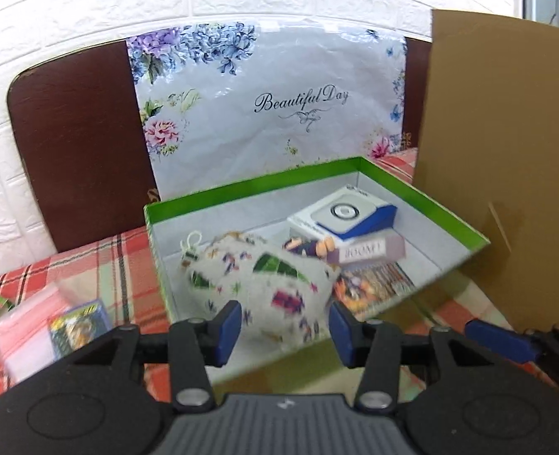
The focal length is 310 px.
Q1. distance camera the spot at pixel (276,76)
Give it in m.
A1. 0.403 m

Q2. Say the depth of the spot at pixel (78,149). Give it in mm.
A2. 317 mm

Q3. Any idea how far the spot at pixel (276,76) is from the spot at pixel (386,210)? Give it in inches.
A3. 9.4 in

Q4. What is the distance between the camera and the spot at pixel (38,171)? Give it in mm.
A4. 301 mm

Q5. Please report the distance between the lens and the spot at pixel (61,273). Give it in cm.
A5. 32.1 cm

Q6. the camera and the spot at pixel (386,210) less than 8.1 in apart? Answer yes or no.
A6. No

